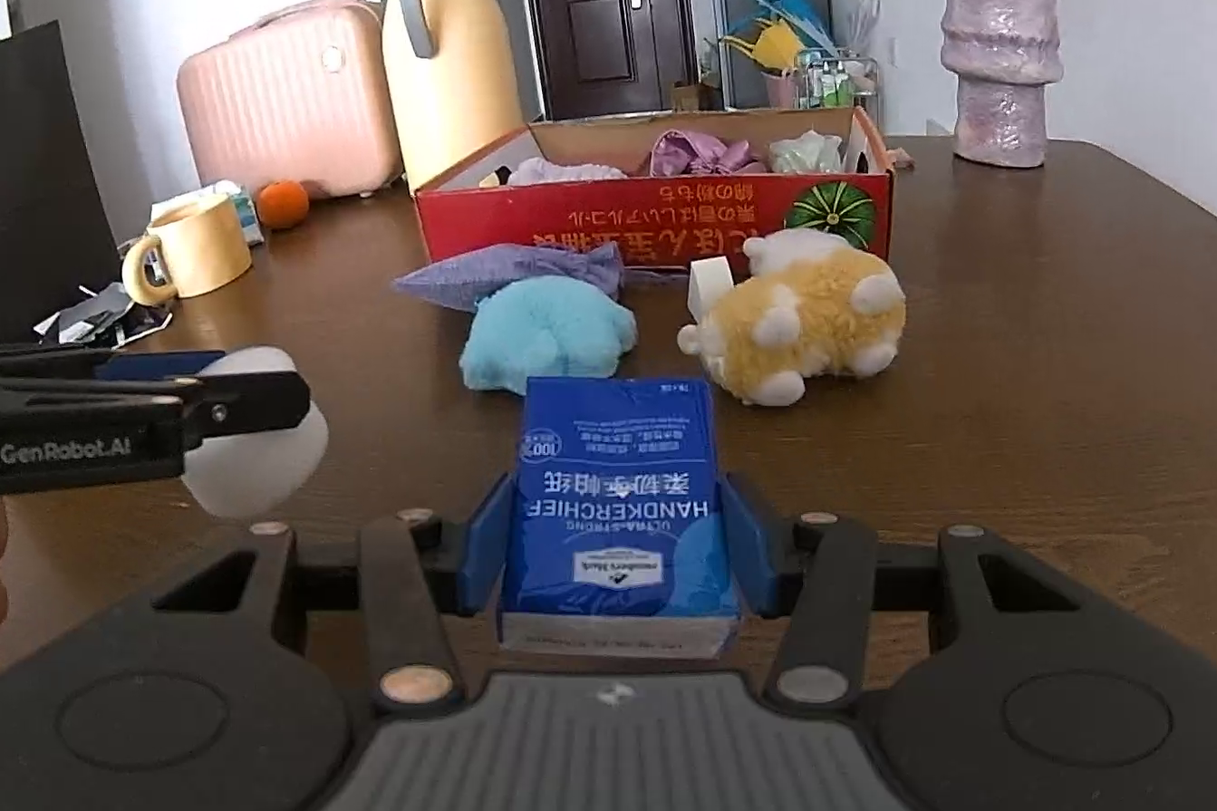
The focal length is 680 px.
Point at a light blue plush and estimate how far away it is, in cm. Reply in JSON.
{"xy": [548, 325], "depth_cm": 34.4}
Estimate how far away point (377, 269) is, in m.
0.543
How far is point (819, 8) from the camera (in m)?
2.843
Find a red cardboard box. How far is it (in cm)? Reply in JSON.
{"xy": [659, 219], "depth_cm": 43.2}
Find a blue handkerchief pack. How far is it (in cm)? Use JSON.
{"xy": [618, 551], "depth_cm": 13.1}
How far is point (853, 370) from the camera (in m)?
0.312
